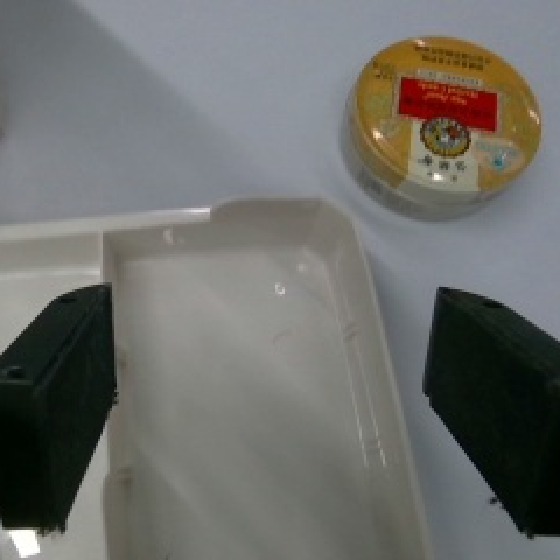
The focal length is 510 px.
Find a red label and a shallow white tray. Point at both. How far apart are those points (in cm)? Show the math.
Red label: at (449, 103), depth: about 18.4 cm
Shallow white tray: at (229, 386), depth: about 17.5 cm
Gap across the image: about 12.9 cm
Depth gap = 18.4 - 17.5 = 0.9 cm
Total distance = sqrt(gap across the image^2 + depth gap^2) = sqrt(12.9^2 + 0.9^2) = 12.9 cm
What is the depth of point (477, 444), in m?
0.08
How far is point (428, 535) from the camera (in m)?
0.15
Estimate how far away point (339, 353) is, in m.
0.18
